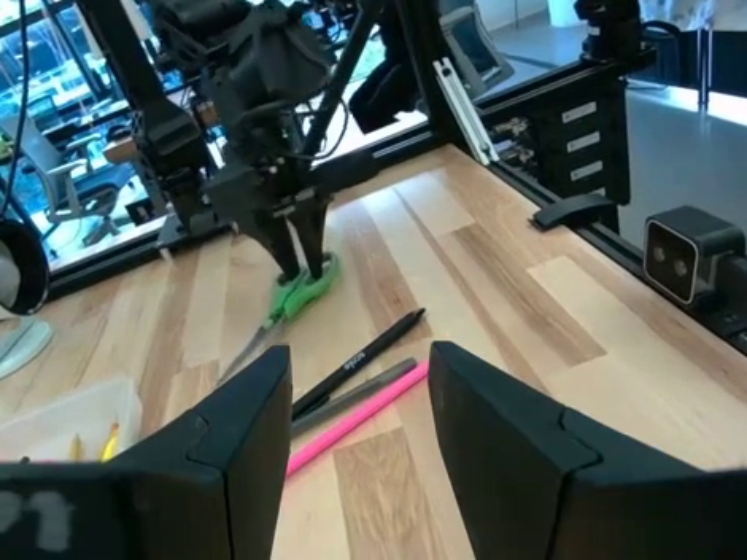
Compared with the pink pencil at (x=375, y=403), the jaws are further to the left in the image.
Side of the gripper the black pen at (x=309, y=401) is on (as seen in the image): left
